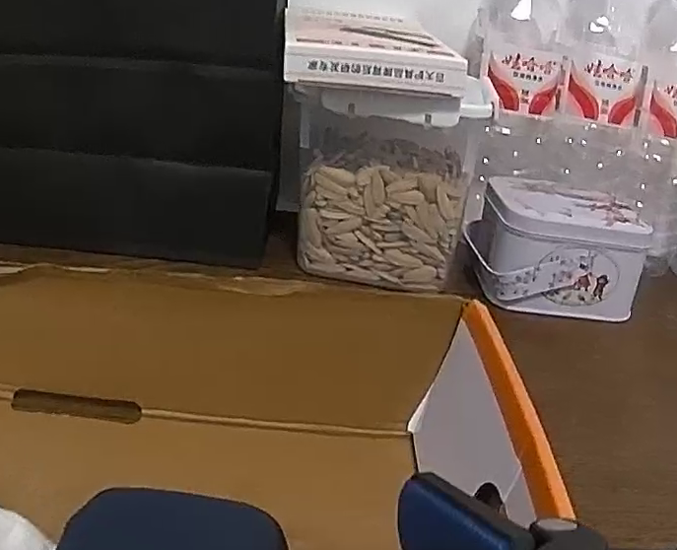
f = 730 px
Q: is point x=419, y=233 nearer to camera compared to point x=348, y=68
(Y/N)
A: N
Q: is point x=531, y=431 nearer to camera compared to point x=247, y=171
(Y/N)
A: Y
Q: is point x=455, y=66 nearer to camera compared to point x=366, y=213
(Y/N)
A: Y
